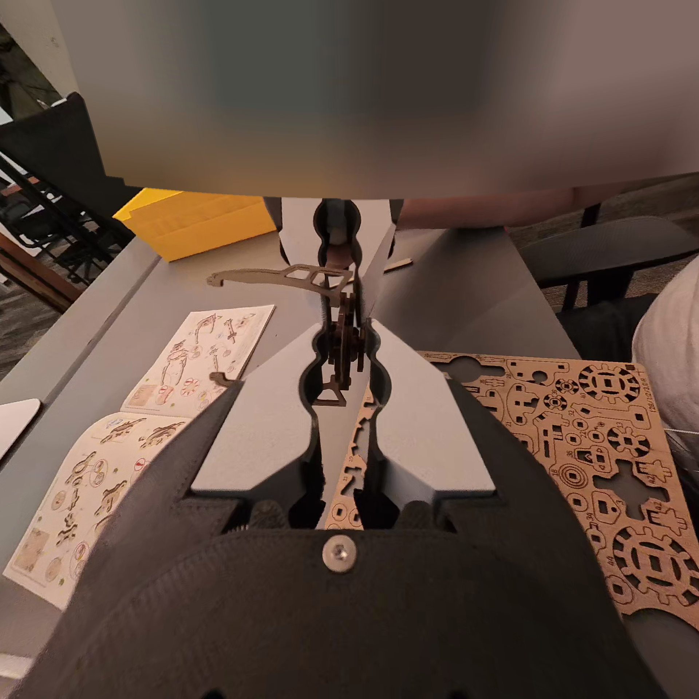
- Give me the range from the camera to pixel [256, 445]. (Unit: meters)
- Approx. 0.074m
- distance camera pixel [418, 259]
(Unit: meters)
- Approx. 0.334m
- How far off is pixel [409, 673] from whoever took this picture (meters)?
- Approx. 0.038m
- How far does pixel [647, 365] lie from the point of view of this shot (meters)?
- Approx. 0.268m
- Range to pixel [563, 399] (meters)?
- Approx. 0.192m
- Which is at a greater distance from the camera, pixel [126, 470] or pixel [329, 481]?
- Pixel [126, 470]
